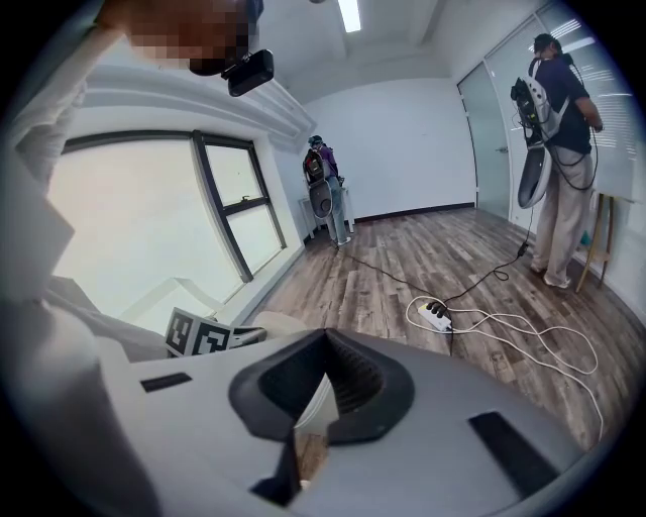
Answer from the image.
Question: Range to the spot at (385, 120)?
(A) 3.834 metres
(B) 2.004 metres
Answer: B

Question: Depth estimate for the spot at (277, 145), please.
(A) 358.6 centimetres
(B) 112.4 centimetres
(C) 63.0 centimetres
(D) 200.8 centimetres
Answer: D

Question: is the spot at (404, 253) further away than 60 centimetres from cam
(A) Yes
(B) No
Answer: A

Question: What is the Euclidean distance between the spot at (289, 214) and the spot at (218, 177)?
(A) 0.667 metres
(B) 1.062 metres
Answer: B

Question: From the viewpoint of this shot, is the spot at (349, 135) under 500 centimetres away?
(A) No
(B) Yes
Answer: B

